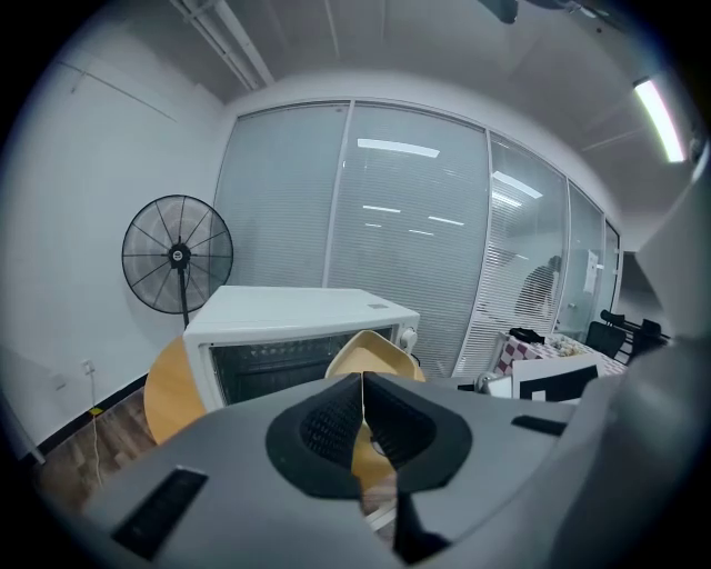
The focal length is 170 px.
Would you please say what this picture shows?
It shows a wide-angle view from a gripper facing a white oven-like appliance in an office-like room with glass partitions.
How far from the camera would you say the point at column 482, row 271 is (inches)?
40.4
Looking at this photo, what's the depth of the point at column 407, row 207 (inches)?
39.7
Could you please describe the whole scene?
A gripper with black fingers points toward a white appliance with a dark glass front, with a tan plastic item near it. A large black fan stands by the white wall on the left, and glass partitions with blinds run across the back. On the right there is a surface with a checkered cloth, with a black chair nearby and a bright light overhead.
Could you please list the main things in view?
In view are a black gripper, a white oven-like appliance, a tan plastic item, a round wooden surface, a black fan, glass partitions with blinds, a checkered cloth and a black chair.
